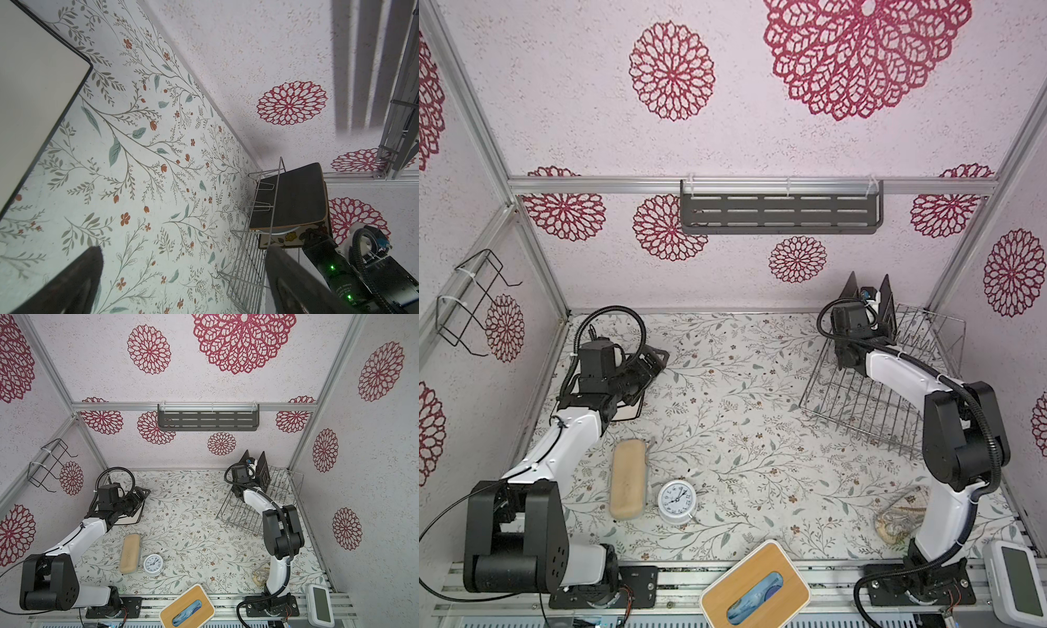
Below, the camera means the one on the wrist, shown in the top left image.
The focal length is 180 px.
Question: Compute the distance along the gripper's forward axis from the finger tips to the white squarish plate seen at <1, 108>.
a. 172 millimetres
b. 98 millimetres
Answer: b. 98 millimetres

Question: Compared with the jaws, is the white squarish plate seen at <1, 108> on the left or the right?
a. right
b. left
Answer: b. left

